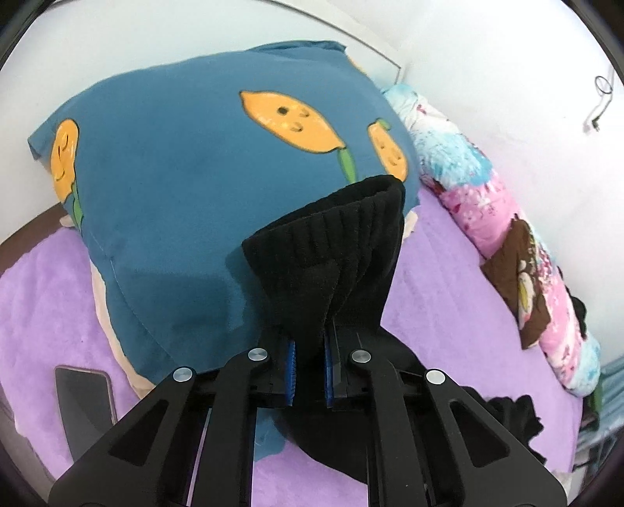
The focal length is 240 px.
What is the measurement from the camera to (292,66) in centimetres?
25.2

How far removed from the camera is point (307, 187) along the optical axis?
17.8cm

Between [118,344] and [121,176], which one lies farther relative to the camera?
[118,344]

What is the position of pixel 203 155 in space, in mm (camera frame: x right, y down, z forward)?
(-73, -68, 146)

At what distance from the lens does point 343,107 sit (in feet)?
0.840

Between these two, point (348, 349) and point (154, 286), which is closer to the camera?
point (348, 349)

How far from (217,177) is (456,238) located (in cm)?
72.2

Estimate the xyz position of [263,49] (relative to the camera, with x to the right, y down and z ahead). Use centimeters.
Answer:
(-8.1, -36.4, 30.8)

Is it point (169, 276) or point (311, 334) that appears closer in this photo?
point (311, 334)

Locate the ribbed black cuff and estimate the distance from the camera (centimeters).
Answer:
(332, 242), 9.0 centimeters

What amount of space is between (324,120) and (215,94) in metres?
0.112

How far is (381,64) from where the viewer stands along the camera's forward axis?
0.673m

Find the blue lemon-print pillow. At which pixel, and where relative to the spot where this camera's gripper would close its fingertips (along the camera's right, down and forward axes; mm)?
(176, 176), offset (-89, -87, 8)

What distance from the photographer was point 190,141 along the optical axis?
0.471 ft

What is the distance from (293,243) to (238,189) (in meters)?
0.086

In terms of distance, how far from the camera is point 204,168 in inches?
5.72

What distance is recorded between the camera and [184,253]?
0.455 ft

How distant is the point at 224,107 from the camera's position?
162mm

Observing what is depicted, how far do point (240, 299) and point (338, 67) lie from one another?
41.8cm
